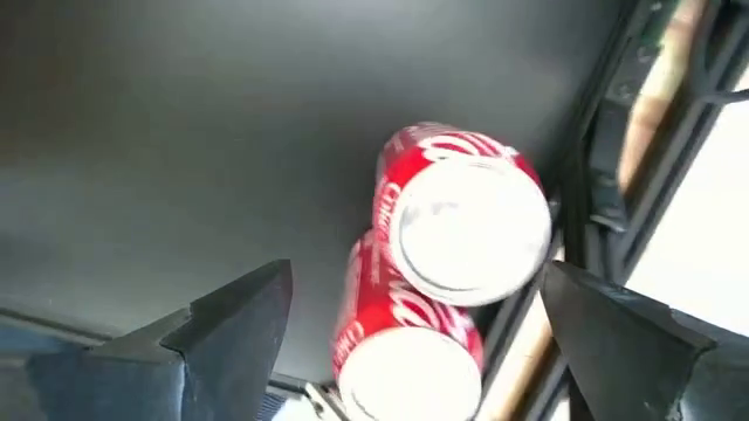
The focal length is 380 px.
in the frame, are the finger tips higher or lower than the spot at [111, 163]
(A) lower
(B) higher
A
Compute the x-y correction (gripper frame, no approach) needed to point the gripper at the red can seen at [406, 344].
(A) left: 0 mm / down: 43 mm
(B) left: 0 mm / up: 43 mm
A
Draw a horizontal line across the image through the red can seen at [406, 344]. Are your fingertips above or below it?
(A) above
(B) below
A
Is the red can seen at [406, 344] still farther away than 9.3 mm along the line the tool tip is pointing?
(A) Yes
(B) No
A
